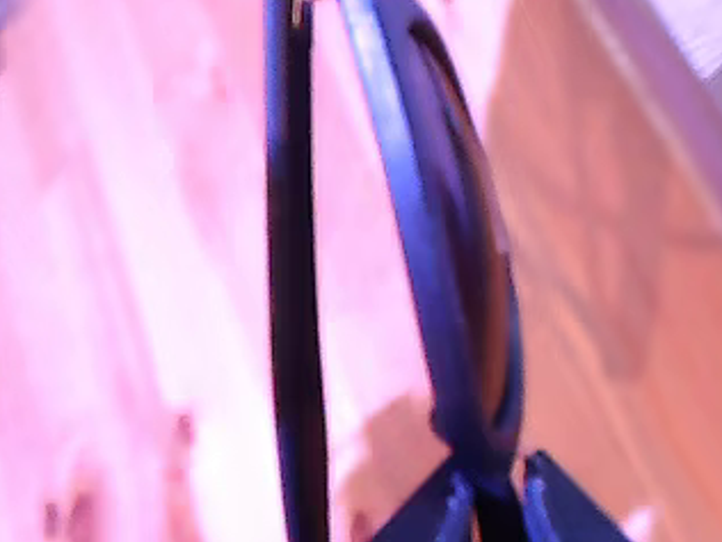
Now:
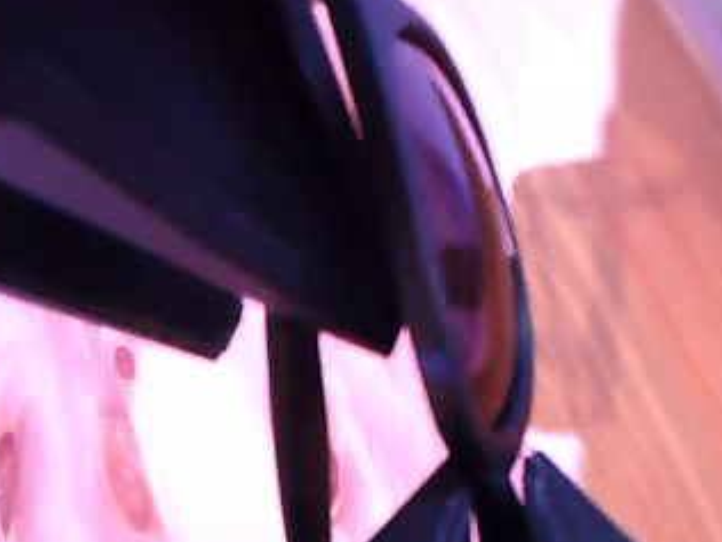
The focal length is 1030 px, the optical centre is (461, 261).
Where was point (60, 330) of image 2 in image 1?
[130, 398]
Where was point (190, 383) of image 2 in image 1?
[240, 448]
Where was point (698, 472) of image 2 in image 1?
[687, 538]
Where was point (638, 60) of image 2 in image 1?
[627, 157]
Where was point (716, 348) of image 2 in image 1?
[700, 422]
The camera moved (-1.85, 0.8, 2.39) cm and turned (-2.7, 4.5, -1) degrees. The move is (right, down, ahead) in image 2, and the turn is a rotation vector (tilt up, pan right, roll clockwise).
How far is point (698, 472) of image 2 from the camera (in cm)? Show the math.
Match in image 1: (687, 538)
Lens distortion: small
Corrected for the turn = (687, 538) rotated by (2.7, -4.5, 1) degrees = (597, 486)
Disparity in x = 597 - 698 = -101 px
Pixels from centre = 597 - 461 = 136 px
Depth = (focal length · move right - pixels from centre · move ahead) / disparity = (1030 · (-1.85) - 136 · 2.39) / (-101) = (-1905.5 - 325.04) / (-101) = -2230.54 / (-101) = 22.1 cm
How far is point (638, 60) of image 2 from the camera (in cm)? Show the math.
Match in image 1: (627, 157)
Lens distortion: small
Corrected for the turn = (627, 157) rotated by (2.7, -4.5, 1) degrees = (548, 111)
Disparity in x = 548 - 638 = -90 px
Pixels from centre = 548 - 461 = 87 px
Depth = (focal length · move right - pixels from centre · move ahead) / disparity = (1030 · (-1.85) - 87 · 2.39) / (-90) = (-1905.5 - 207.93) / (-90) = -2113.43 / (-90) = 23.5 cm
